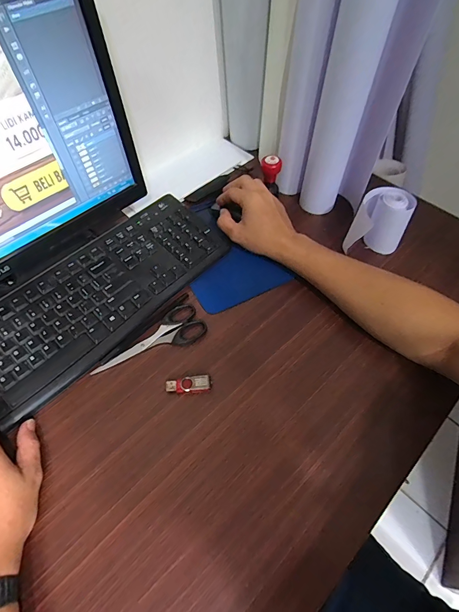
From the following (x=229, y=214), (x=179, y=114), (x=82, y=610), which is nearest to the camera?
(x=82, y=610)

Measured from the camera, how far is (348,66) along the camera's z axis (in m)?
0.43

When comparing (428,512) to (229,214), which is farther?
(428,512)

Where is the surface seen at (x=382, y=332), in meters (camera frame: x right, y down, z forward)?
(0.196, 0.034, 0.443)

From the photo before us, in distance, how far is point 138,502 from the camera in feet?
1.19

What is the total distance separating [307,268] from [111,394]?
304 mm

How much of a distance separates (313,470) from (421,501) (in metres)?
0.91

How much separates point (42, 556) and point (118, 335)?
9.31 inches

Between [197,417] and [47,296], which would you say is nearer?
[197,417]

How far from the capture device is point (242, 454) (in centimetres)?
38.7

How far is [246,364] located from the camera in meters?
0.45

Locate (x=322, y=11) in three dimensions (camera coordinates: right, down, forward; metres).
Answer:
(0.107, -0.341, 0.401)

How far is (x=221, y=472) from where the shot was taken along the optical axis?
38.0 centimetres

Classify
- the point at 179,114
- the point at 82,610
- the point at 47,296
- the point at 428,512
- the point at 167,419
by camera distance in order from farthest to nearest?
the point at 428,512, the point at 179,114, the point at 47,296, the point at 167,419, the point at 82,610

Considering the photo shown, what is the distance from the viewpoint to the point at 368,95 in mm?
449

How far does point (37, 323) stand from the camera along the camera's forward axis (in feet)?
1.46

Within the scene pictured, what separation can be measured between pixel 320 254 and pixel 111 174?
0.30 meters

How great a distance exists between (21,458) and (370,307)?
1.420ft

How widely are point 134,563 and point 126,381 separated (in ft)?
0.61

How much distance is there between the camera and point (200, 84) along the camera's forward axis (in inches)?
24.63

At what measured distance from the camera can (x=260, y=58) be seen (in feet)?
1.81

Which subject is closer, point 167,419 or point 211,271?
point 167,419

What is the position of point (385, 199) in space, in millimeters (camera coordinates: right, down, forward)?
(222, -151, 493)
